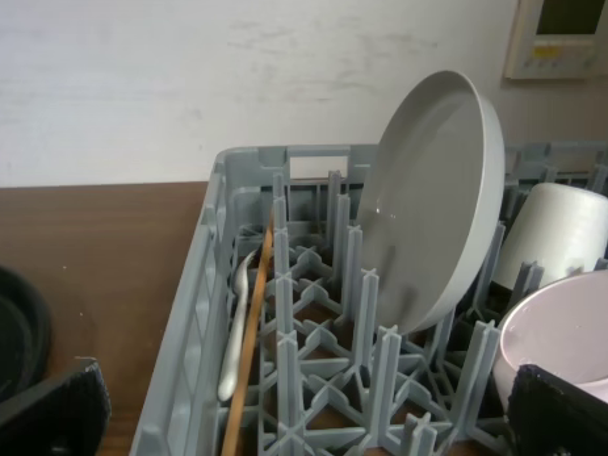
Where along the depth axis is the white utensil at (x=235, y=337), counting from the camera in cm? Number only. Answer: 30
Where along the depth axis is pixel (x=34, y=341), counting from the camera in cm? Number only. Answer: 33
Where along the depth axis is pixel (x=592, y=352), counting from the camera in cm? Number only. Answer: 20
Where along the depth axis is pixel (x=574, y=446), counting from the camera in cm? Number only. Answer: 7
Where along the depth axis is pixel (x=503, y=359), counting from the camera in cm? Number only. Answer: 22
Where along the depth axis is pixel (x=307, y=375), counting from the camera in cm? Number only. Answer: 30
If I'm looking through this camera, how far away is pixel (x=380, y=297) in cm? Number only. Answer: 33
